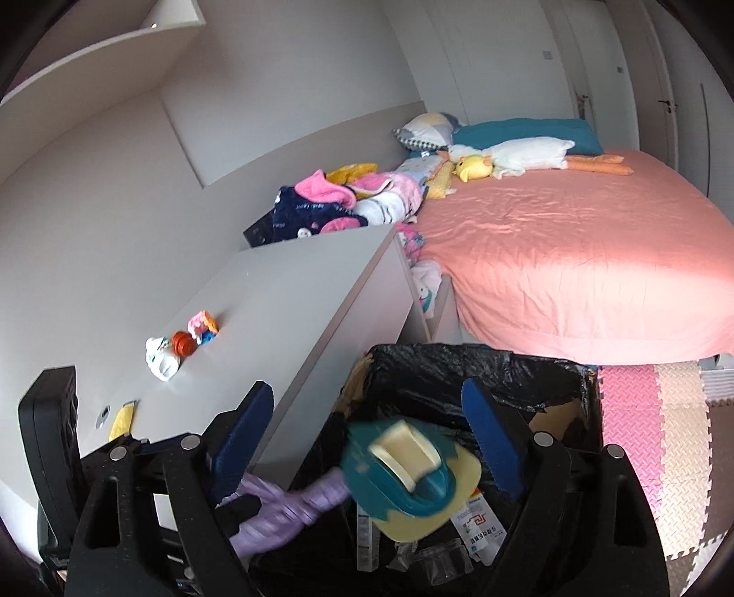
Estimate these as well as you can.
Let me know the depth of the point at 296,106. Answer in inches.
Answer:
Maybe 34.8 in.
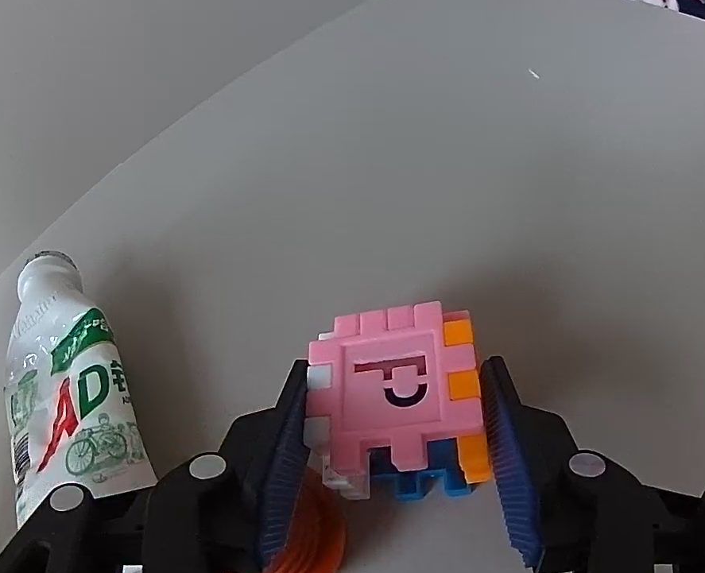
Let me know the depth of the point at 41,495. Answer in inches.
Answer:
Maybe 4.6 in.
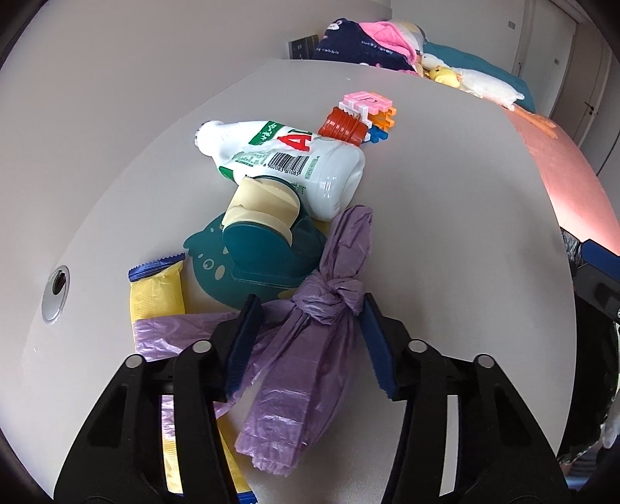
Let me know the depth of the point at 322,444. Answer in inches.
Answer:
Maybe 3.4 in.
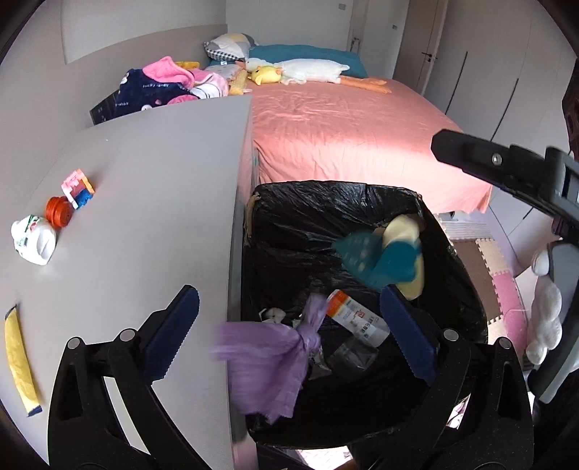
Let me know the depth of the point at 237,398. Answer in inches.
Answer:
Maybe 4.8 in.
